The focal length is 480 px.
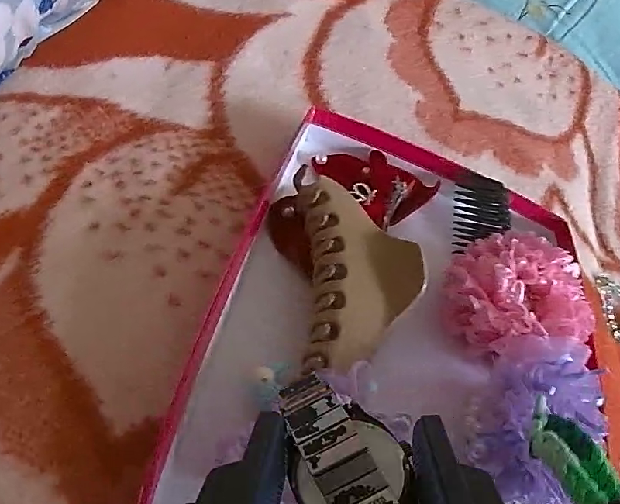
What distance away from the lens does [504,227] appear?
0.311 m

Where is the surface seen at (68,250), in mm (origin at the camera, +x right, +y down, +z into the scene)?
(-125, -3, 225)

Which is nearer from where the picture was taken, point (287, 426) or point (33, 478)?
point (287, 426)

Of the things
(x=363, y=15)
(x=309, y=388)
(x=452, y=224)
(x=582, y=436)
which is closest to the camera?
(x=309, y=388)

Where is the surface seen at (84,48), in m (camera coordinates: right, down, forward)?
(-0.184, -0.168, 0.333)

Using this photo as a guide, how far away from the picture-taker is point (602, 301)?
1.133ft

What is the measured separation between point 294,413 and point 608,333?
0.316 metres

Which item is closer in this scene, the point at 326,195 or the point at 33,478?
the point at 33,478

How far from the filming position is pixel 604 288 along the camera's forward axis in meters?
0.358

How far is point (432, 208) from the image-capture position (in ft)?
1.066

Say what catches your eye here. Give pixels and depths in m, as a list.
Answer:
- black comb (479, 208): 0.314 m
- red clip (379, 184): 0.299 m
- metal wristwatch (347, 472): 0.102 m
- pink-rimmed white box (208, 331): 0.190 m
- pink flower scrunchie (511, 284): 0.231 m

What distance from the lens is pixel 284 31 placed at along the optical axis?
0.407 m

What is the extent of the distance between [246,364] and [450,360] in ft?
0.362

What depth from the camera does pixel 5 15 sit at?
23.2cm

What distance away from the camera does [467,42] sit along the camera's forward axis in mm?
465

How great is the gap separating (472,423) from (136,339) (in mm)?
161

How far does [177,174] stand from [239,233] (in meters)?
0.057

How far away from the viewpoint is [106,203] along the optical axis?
250mm
